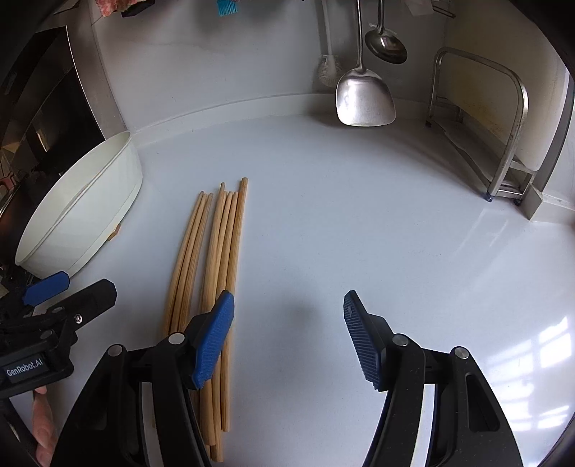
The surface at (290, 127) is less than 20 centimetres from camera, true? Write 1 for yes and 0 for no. 0
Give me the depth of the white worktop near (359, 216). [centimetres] 19.3 centimetres
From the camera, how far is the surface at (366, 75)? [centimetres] 24.3 centimetres
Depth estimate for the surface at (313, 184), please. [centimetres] 22.6 centimetres
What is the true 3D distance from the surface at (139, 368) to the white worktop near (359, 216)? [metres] 0.194 metres
